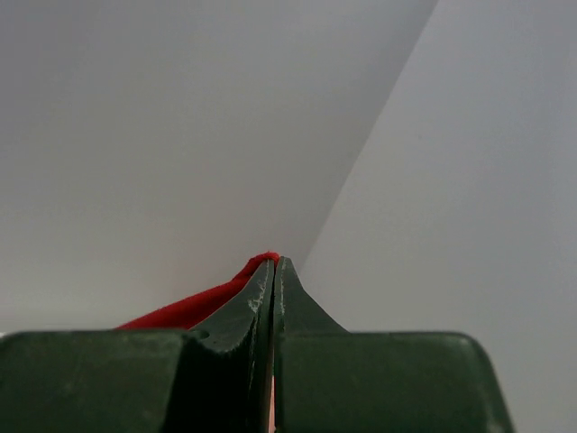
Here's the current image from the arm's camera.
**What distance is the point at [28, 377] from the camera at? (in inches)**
Estimated at 1.2 inches.

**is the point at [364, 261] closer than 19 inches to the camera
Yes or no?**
No

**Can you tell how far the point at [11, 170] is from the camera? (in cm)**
Maybe 51.9 centimetres.

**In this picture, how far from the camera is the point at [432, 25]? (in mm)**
Maybe 533 millimetres.

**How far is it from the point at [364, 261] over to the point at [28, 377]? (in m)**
About 0.645 metres.

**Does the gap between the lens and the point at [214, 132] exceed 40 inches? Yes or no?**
No

